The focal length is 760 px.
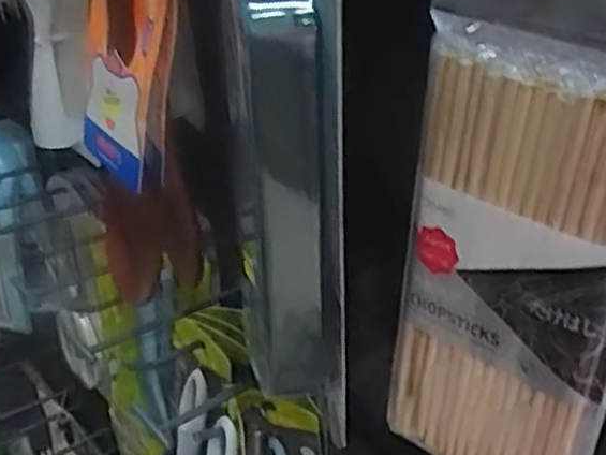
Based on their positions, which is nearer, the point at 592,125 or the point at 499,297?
the point at 592,125

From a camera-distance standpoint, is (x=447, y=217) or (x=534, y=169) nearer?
(x=534, y=169)

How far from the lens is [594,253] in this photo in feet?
0.909

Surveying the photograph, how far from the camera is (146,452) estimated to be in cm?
69.1

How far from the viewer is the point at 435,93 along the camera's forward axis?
30.1 centimetres

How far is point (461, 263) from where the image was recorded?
31.9 centimetres

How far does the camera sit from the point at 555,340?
0.991ft

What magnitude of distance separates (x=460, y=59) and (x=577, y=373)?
0.135 meters

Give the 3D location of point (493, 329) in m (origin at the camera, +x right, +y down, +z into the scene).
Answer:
(0.082, 0.044, 0.321)

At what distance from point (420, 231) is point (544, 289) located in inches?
2.34

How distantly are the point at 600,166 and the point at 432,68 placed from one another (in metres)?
0.076

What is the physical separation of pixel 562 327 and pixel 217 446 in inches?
11.45

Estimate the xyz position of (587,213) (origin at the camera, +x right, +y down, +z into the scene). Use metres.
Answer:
(0.105, -0.005, 0.273)

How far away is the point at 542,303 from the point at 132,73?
24.6 centimetres

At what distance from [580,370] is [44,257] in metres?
0.733

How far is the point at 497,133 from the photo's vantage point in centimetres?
28.6

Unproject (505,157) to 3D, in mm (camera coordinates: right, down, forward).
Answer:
(79, -27, 288)

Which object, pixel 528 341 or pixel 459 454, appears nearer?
pixel 528 341

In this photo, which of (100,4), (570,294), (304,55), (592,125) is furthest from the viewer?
(100,4)

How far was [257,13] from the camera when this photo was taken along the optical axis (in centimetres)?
30.7

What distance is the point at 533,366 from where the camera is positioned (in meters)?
0.315

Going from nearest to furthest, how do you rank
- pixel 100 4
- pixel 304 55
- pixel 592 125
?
1. pixel 592 125
2. pixel 304 55
3. pixel 100 4

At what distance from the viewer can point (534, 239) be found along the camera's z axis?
11.48 inches
